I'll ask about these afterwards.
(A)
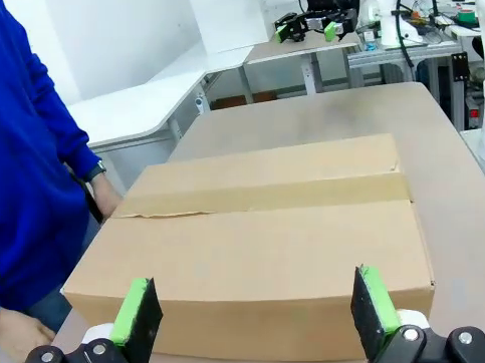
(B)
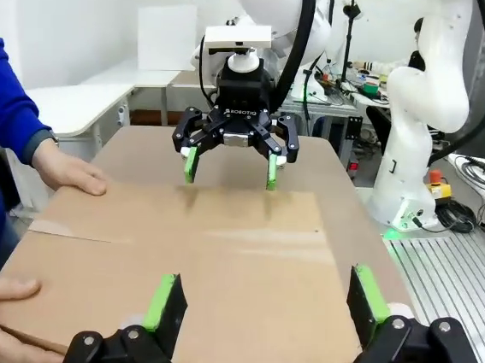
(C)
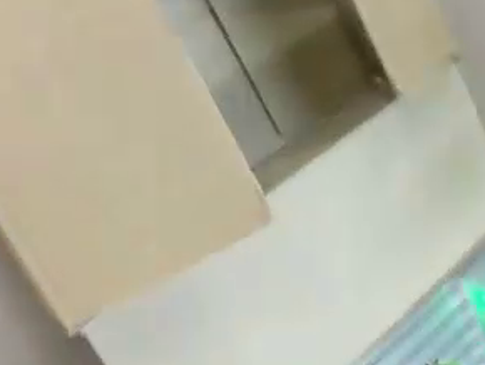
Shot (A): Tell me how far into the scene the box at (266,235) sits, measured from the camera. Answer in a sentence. The camera is 0.338 meters from the box at (266,235).
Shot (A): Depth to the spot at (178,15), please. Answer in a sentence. I'd estimate 2.899 meters.
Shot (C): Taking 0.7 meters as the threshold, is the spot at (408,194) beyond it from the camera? No
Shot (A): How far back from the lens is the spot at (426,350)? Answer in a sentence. The camera is 0.089 meters from the spot at (426,350).
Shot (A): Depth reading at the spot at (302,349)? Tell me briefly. Roughly 0.308 meters.
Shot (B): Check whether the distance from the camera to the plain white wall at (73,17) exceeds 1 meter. Yes
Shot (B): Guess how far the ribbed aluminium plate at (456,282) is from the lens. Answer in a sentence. The ribbed aluminium plate at (456,282) sits about 0.577 meters away.
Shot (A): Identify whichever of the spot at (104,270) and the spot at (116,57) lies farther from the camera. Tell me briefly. the spot at (116,57)
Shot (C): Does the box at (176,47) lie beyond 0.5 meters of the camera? No
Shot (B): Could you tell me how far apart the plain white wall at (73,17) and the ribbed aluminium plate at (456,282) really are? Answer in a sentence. That's roughly 2.392 meters.
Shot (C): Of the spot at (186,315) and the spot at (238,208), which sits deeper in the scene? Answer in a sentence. My answer is the spot at (186,315).
